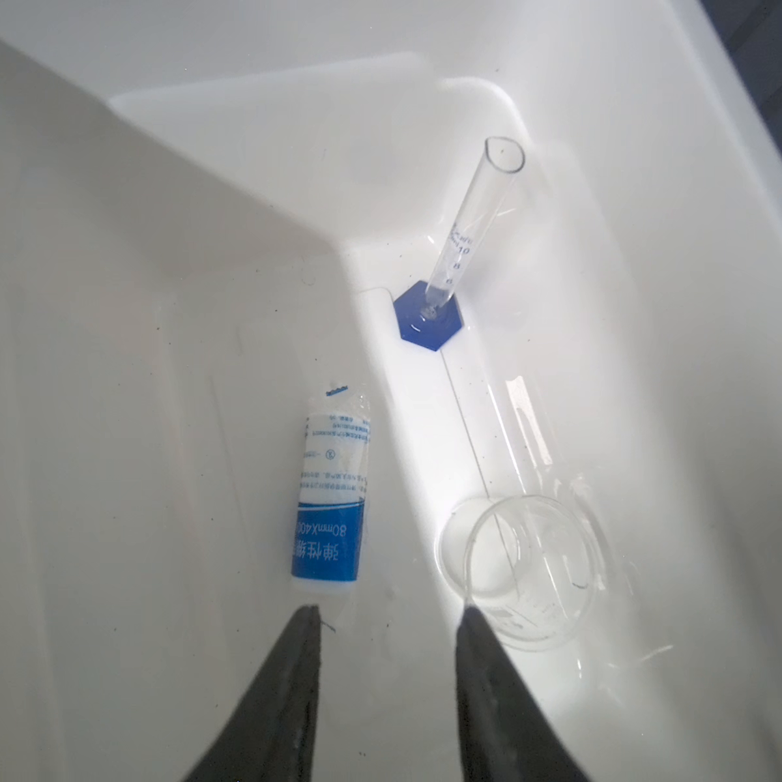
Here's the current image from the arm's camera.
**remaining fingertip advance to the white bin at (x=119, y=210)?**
0.149 metres

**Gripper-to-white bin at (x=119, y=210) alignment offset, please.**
Left 0.119 metres, then up 0.063 metres

